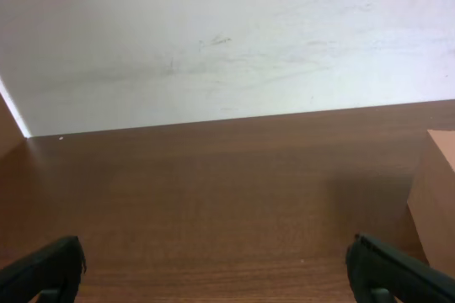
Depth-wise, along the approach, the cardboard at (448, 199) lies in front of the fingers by 4.7 inches.
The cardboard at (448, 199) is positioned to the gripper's right.
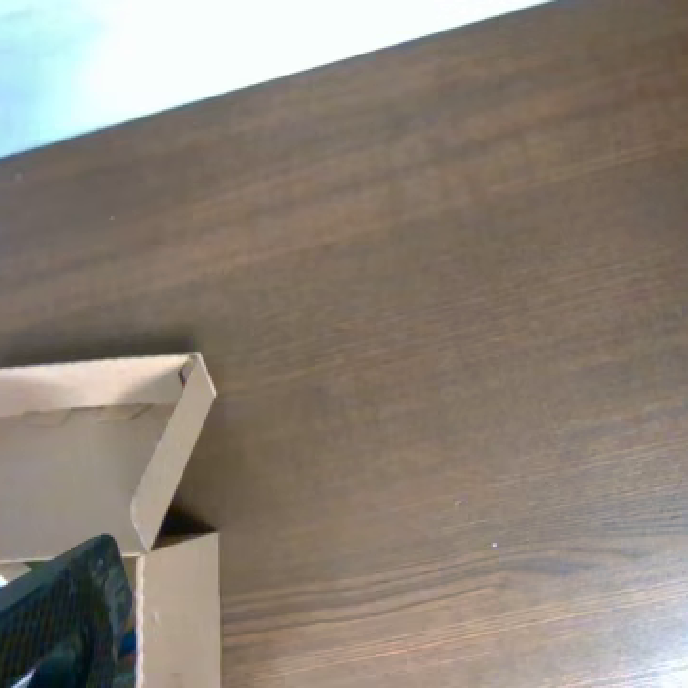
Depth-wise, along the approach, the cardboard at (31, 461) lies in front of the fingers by 10.8 inches.
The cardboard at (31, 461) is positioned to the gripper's left.
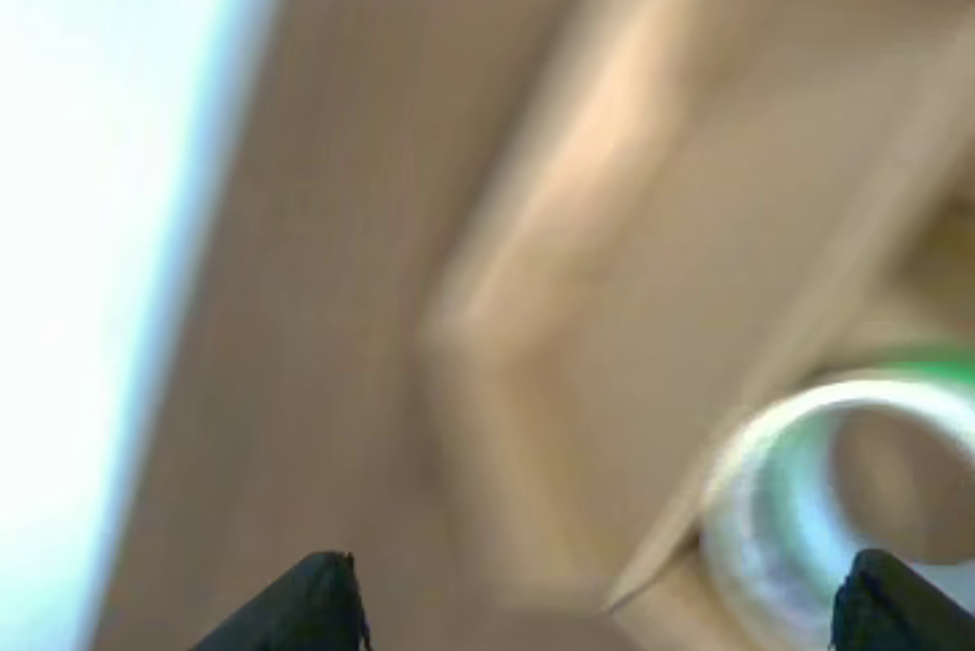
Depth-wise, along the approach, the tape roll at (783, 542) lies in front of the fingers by 5.7 inches.
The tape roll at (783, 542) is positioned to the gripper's right.
